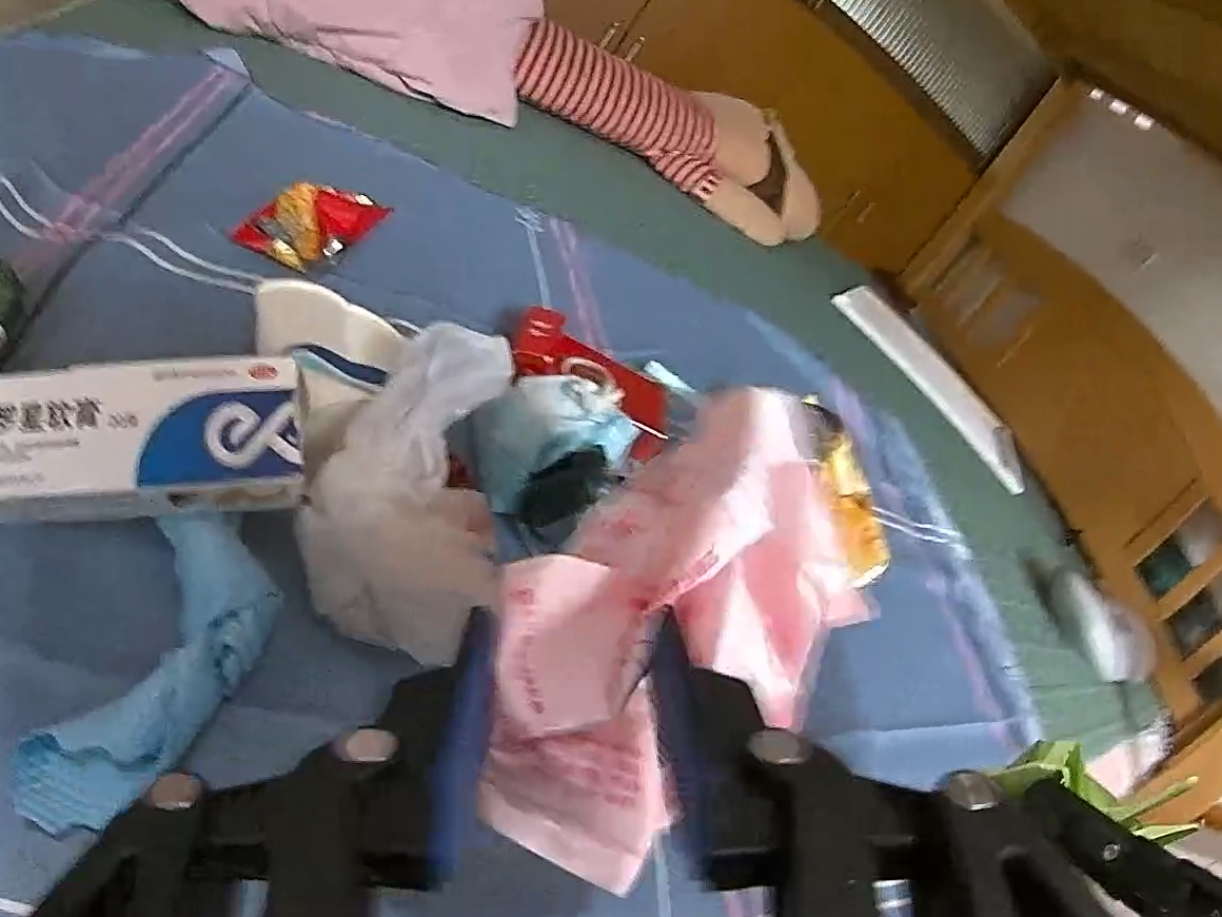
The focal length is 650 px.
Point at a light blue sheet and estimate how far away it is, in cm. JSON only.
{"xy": [173, 683], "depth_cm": 14.9}
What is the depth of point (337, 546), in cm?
19.4
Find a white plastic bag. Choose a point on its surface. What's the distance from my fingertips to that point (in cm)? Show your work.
Where the fingertips would meet: pixel (566, 632), depth ~ 13.1 cm
White plastic bag: pixel (395, 502), depth ~ 19.9 cm
Forward = object depth - fingertip depth = 19.9 - 13.1 = 6.8 cm
Right of the fingertips ~ -5.4 cm
Down from the fingertips ~ -2.3 cm
Total distance = sqrt(forward**2 + right**2 + down**2) = sqrt(6.8**2 + (-5.4)**2 + (-2.3)**2) = 9.0 cm
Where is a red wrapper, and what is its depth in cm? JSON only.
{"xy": [306, 225], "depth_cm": 33.2}
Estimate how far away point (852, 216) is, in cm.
154.4
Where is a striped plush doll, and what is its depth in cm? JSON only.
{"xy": [626, 102], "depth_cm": 94.7}
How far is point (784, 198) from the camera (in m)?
1.08
